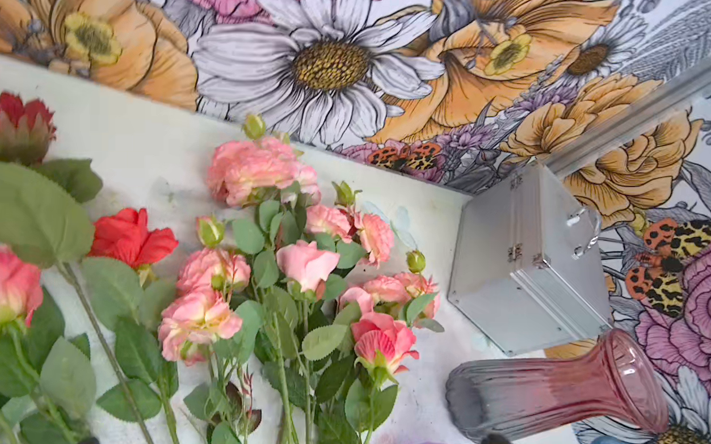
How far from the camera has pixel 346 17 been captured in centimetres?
46.8

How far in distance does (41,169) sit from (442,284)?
58.5 centimetres

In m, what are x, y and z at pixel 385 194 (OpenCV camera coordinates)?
(0.046, -0.043, 0.693)

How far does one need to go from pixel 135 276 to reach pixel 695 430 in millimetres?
850

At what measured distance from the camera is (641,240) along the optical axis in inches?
30.23

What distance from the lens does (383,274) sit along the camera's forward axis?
0.597 meters

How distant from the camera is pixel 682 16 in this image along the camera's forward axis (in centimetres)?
62.3

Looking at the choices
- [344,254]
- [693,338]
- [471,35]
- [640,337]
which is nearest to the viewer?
[344,254]

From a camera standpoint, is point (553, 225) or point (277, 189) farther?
point (553, 225)

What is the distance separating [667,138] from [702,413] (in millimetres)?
424

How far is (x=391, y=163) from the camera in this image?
75.6 centimetres

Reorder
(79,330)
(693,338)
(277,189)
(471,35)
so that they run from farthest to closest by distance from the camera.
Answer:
(693,338) > (471,35) > (277,189) > (79,330)

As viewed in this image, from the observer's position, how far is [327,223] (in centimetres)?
46.9

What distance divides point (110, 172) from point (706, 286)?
884 millimetres

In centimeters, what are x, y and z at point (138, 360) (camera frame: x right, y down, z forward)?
(-19.5, 11.7, 31.0)

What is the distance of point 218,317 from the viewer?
0.327m

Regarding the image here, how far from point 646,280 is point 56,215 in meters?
0.889

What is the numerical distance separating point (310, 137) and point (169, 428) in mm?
452

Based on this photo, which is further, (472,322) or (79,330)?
(472,322)

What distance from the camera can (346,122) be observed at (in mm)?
624

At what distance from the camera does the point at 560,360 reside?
488mm

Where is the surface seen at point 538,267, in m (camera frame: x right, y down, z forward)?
(0.247, 0.062, 0.577)
